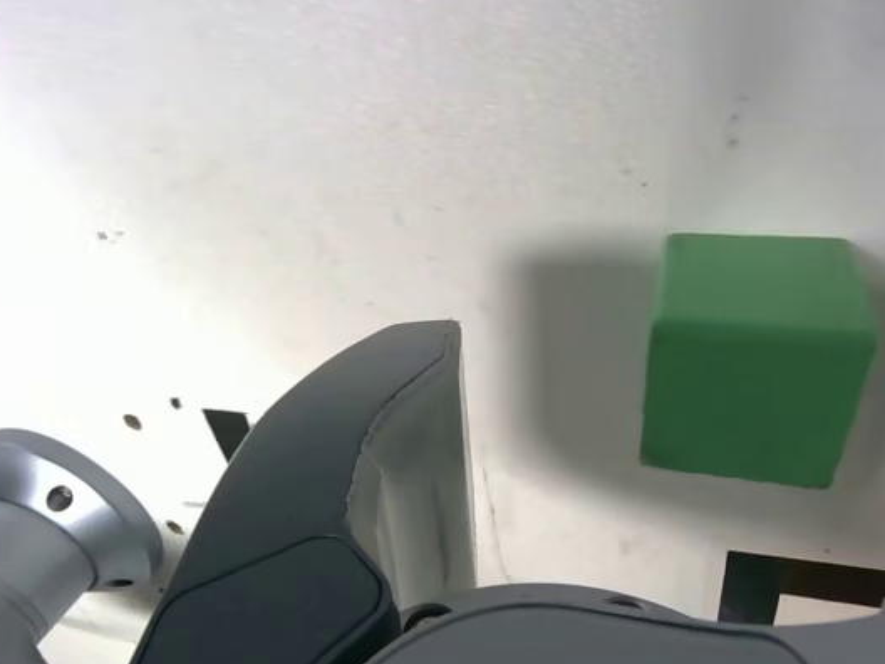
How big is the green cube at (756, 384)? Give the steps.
Real size: about 5.5 cm
Opposite edges: (745, 479), (775, 237)
Apparent size = sqrt((775 - 745)^2 + (479 - 237)^2) = 244 px
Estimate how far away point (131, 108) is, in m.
0.182
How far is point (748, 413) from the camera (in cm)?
13.4
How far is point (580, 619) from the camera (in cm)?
6.1
